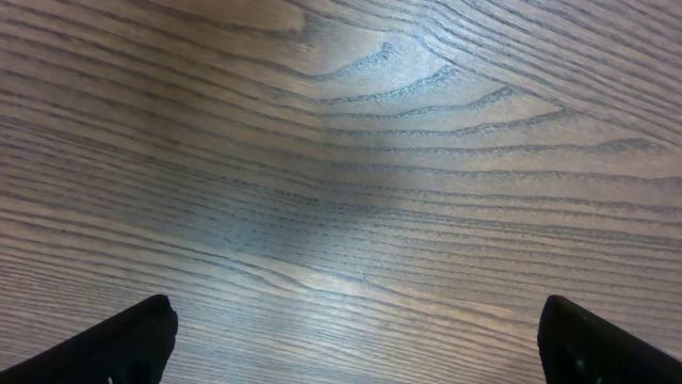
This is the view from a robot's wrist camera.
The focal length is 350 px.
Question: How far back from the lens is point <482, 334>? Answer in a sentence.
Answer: I'd say 220 mm.

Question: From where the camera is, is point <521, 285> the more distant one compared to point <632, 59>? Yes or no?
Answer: Yes.

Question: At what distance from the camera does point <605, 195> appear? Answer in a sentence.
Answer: The depth is 188 mm.

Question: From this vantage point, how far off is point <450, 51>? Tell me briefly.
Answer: 154 mm.

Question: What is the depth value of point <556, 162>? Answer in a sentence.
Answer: I'd estimate 178 mm.

